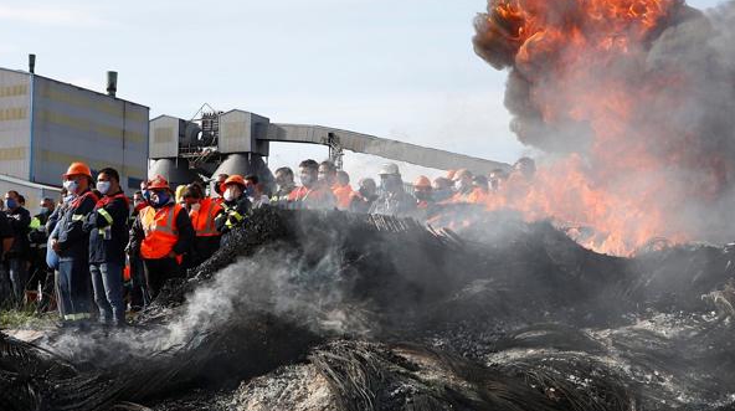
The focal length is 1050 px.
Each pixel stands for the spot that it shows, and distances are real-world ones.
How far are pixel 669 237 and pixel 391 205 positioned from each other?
4079mm

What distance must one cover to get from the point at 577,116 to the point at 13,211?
9.30 meters

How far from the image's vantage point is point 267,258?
9263 millimetres

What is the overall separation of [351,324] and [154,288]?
4800 millimetres

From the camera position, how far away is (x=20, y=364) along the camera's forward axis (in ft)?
25.7

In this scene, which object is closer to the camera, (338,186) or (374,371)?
(374,371)

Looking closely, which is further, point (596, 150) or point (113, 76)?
point (113, 76)

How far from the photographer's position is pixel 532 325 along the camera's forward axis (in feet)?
27.8

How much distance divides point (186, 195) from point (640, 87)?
784 centimetres

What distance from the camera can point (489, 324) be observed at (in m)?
8.74

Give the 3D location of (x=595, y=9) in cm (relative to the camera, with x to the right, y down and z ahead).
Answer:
(398, -343, 1817)

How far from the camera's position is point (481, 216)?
12.3 metres

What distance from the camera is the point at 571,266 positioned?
9.51 metres

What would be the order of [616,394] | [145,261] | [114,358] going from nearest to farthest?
[616,394] → [114,358] → [145,261]

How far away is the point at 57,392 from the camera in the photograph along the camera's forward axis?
7555 millimetres

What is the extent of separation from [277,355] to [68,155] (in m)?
30.7

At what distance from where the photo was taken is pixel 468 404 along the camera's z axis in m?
6.48

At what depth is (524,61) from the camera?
63.2 ft

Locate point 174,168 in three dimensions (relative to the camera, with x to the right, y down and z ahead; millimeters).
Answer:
(-5548, -1064, 31449)

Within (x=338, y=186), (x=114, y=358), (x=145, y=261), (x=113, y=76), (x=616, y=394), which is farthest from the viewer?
(x=113, y=76)

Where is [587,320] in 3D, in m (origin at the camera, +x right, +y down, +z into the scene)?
(1.89, 0.99, 8.84)

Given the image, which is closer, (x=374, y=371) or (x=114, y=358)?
(x=374, y=371)

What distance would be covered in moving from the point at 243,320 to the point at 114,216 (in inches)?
175
